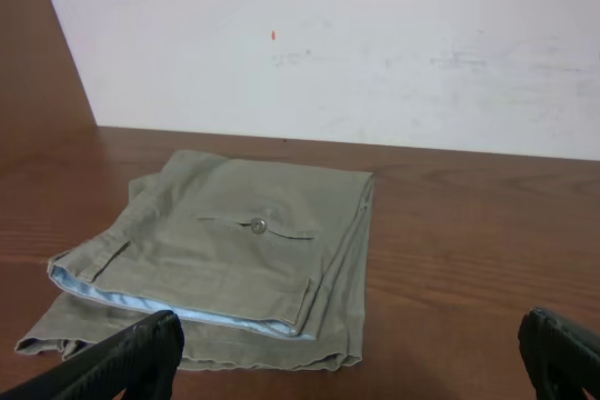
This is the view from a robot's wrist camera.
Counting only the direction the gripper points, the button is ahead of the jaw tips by 0.25 metres.
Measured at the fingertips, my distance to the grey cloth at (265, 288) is 0.22 metres.
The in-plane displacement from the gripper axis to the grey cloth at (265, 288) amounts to 0.07 metres left and 0.12 metres down.
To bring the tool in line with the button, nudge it left.
